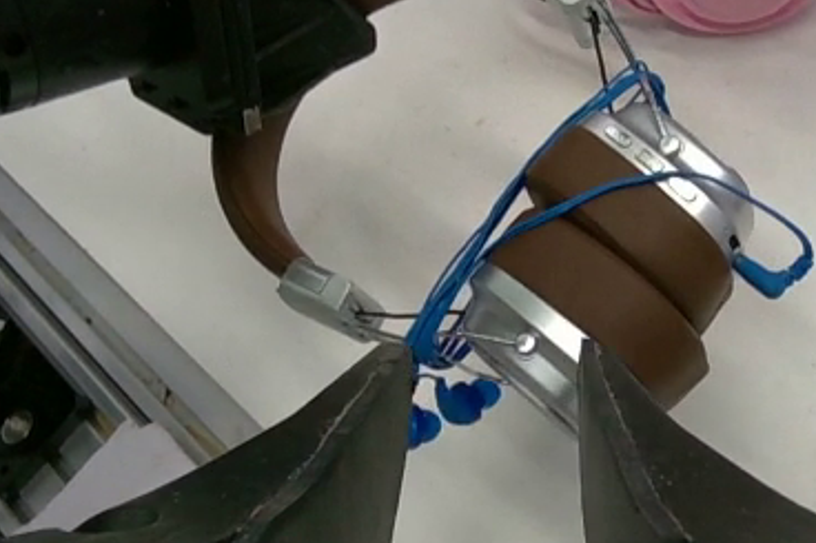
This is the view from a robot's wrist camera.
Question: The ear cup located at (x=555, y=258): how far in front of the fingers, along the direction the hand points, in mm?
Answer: 81mm

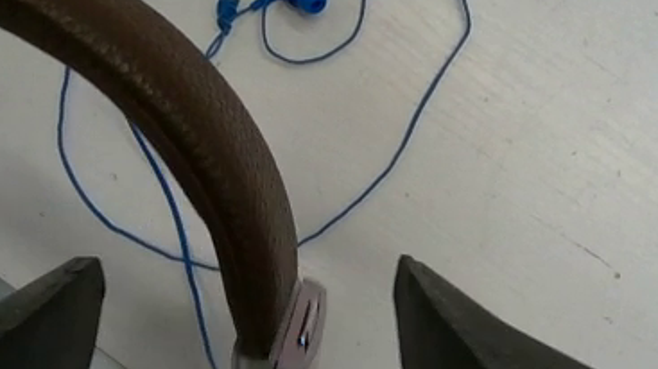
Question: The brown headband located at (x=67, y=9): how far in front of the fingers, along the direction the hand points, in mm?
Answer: 12mm

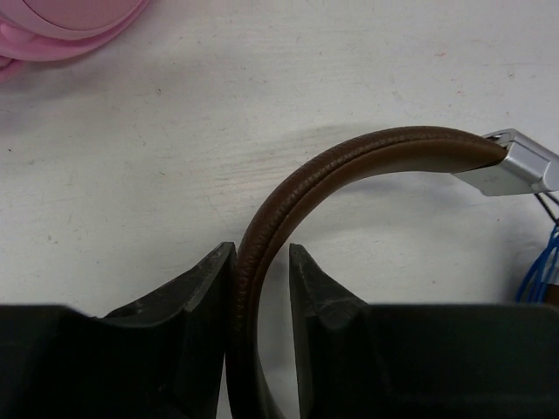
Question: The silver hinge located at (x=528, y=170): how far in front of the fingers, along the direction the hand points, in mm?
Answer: 7mm

